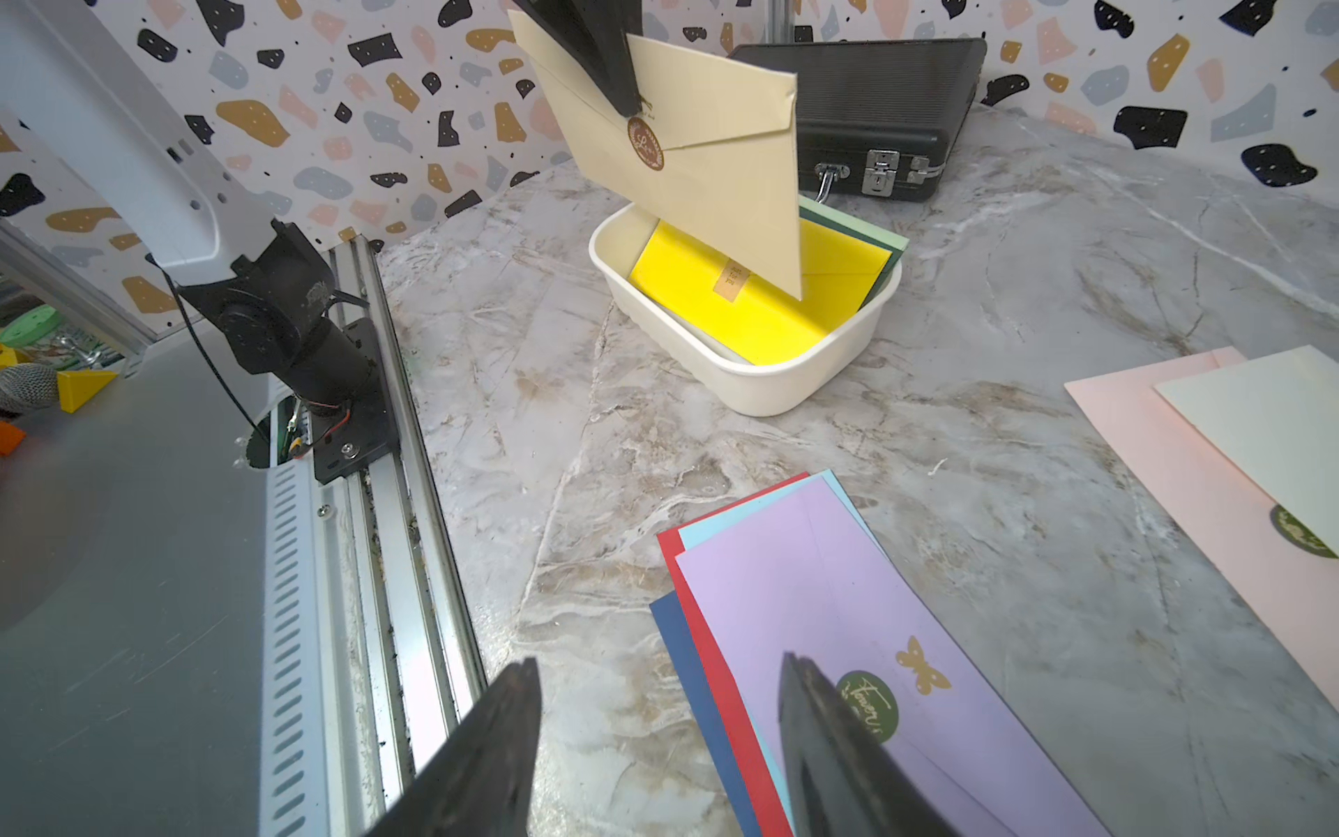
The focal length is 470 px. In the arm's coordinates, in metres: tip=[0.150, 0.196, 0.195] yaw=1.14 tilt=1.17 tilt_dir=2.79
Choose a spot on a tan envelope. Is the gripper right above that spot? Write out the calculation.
Tan envelope: pixel (717, 166)
Where the gripper would land: (731, 772)
Error right in the image ≈ 0.026 m (measured in the arm's xy plane; from this camera angle, the point appears left of the landing spot)
Error up in the image ≈ 0.218 m
Image right, in the arm's axes = (cos(yaw), sin(yaw)) = (cos(1.14), sin(1.14)) = (0.418, 0.909)
Image up, in the arm's axes = (-sin(yaw), cos(yaw)) = (-0.909, 0.418)
Move = error right × image right + error up × image up = 0.026 × (0.418, 0.909) + 0.218 × (-0.909, 0.418) = (-0.187, 0.115) m
Target = tip + move = (0.150, 0.196) + (-0.187, 0.115) = (-0.037, 0.311) m
Distance to move = √((-0.187)² + 0.115²) = 0.220 m
Lined up (within 0.02 m)? 0.220 ≥ 0.02, so no
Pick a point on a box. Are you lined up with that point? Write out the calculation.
Box: pixel (761, 391)
Where the gripper would land: (731, 772)
Error right in the image ≈ 0.042 m
Error up in the image ≈ 0.192 m
Image right, in the arm's axes = (cos(yaw), sin(yaw)) = (cos(1.14), sin(1.14)) = (0.418, 0.909)
Image up, in the arm's axes = (-sin(yaw), cos(yaw)) = (-0.909, 0.418)
Move = error right × image right + error up × image up = 0.042 × (0.418, 0.909) + 0.192 × (-0.909, 0.418) = (-0.157, 0.118) m
Target = tip + move = (0.150, 0.196) + (-0.157, 0.118) = (-0.007, 0.314) m
Distance to move = √((-0.157)² + 0.118²) = 0.196 m
Lined up (within 0.02 m)? 0.196 ≥ 0.02, so no
